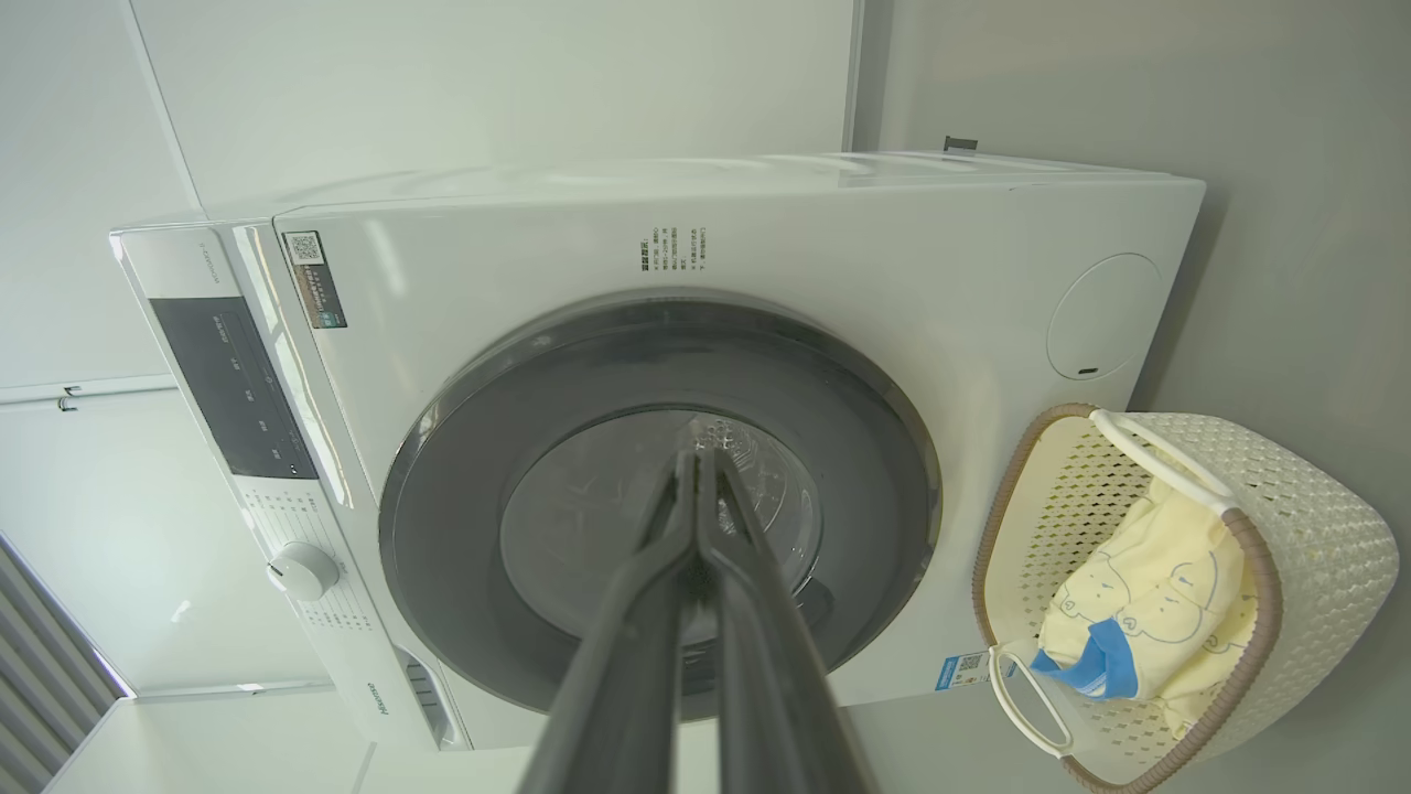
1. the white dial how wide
5.0 centimetres.
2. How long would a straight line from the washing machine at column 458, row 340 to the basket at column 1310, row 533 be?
54.6 centimetres.
